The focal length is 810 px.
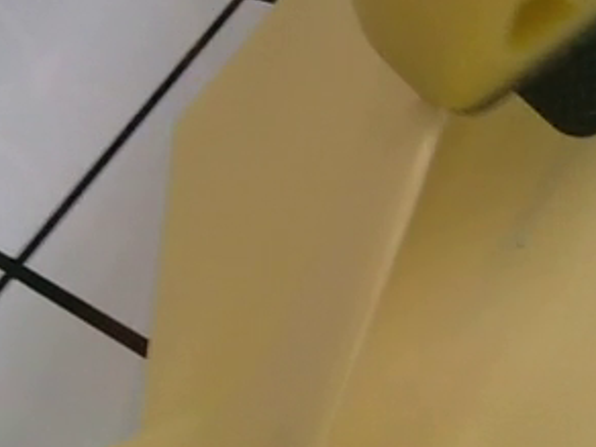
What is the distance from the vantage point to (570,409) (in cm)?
14.2

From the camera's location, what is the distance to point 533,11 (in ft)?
0.20

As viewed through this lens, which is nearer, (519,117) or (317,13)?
(519,117)

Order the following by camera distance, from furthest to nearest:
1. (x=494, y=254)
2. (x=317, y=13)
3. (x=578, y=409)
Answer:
(x=317, y=13)
(x=494, y=254)
(x=578, y=409)

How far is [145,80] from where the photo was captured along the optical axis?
21.6 cm

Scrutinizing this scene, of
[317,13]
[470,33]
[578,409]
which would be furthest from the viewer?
[317,13]

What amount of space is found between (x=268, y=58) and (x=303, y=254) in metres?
0.06

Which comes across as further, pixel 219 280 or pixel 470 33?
pixel 219 280

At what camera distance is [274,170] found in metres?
0.19

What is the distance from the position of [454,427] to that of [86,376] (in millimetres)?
76

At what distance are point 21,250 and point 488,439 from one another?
0.12 m

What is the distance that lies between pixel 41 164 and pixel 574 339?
0.445ft

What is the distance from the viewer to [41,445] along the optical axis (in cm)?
16.2

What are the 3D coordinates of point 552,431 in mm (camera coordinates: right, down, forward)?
(43, 36, 141)

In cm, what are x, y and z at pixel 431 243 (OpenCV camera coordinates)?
(2.7, 0.4, 16.7)

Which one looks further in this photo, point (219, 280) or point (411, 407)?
point (219, 280)

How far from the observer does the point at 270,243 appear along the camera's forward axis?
174 millimetres

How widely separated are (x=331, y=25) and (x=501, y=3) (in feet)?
0.50

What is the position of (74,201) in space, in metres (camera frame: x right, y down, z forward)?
(-0.056, -0.006, 0.197)

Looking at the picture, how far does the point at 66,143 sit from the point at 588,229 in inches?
5.09

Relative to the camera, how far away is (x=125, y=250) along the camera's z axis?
0.609ft

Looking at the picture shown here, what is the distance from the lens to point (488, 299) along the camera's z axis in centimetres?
15.7

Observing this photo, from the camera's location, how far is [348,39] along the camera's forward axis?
20.4cm
